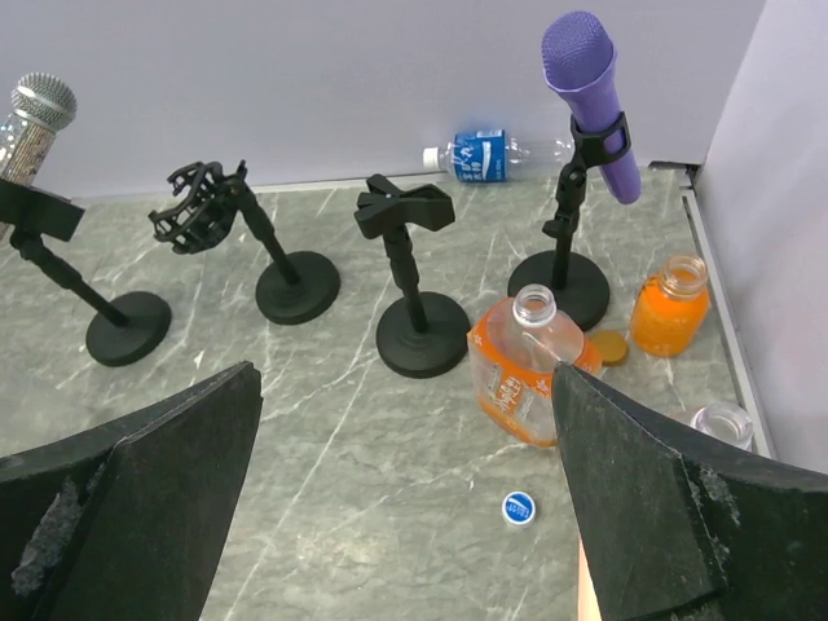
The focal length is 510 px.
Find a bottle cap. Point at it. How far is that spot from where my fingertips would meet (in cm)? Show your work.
Where the fingertips would meet: pixel (405, 371), depth ~ 14.9 cm
Bottle cap: pixel (519, 505), depth ~ 46.1 cm
Forward = object depth - fingertip depth = 46.1 - 14.9 = 31.2 cm
Right of the fingertips ~ 9.2 cm
Down from the fingertips ~ 16.1 cm
Distance = sqrt(forward**2 + right**2 + down**2) = sqrt(31.2**2 + 9.2**2 + 16.1**2) = 36.3 cm
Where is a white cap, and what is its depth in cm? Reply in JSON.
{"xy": [430, 154], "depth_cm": 70.1}
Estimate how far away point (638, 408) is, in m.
0.103
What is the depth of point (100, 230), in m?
0.788
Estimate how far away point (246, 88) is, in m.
0.662
